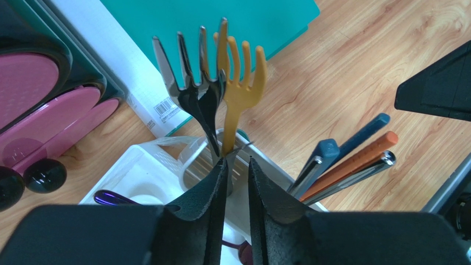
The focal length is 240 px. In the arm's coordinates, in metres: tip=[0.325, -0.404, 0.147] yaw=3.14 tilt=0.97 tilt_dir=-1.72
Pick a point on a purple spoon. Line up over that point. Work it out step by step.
Purple spoon: at (109, 197)
Going straight down, the gripper lands at: (237, 165)
Error right in the picture ~ -0.087 m
Error up in the picture ~ -0.026 m
Picture right, in the arm's axes = (cos(yaw), sin(yaw)) = (cos(3.14), sin(3.14)) = (-1.000, 0.002)
Picture up, in the arm's axes = (-sin(yaw), cos(yaw)) = (-0.002, -1.000)
Move = error right * picture right + error up * picture up = -0.087 * (-1.000, 0.002) + (-0.026) * (-0.002, -1.000) = (0.087, 0.026) m
Goal = tip + move = (0.325, -0.404) + (0.087, 0.026) = (0.412, -0.378) m
Distance to move = sqrt(0.087**2 + 0.026**2) = 0.091 m
Already lined up (within 0.02 m)? 0.091 >= 0.02, so no
